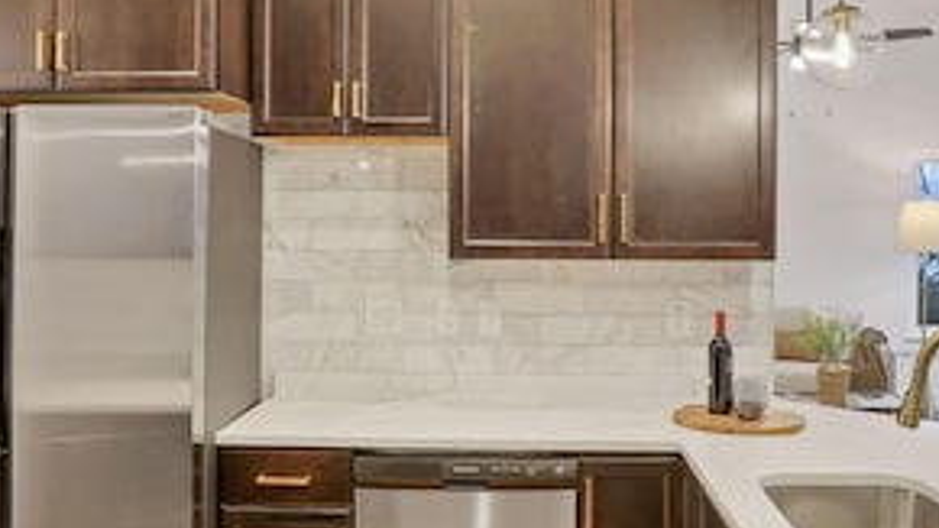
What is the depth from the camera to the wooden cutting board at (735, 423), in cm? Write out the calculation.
Opposite edges: (671, 418), (805, 424)
True size across the line of sight ~ 38.3 cm
Size in pixels = sqrt((805 - 671)**2 + (424 - 418)**2) = 134 px
Focal length ~ 1040 px
Depth = focal length * true size / size in pixels = 1040 * 38.3 / 134 = 297.3 cm
